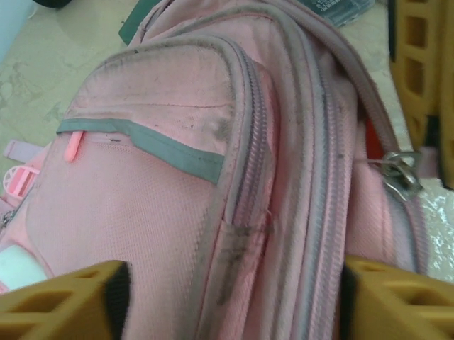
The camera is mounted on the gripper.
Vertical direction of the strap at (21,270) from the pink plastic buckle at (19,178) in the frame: down
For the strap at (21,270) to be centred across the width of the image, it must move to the right.
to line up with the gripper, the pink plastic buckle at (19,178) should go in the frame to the right.
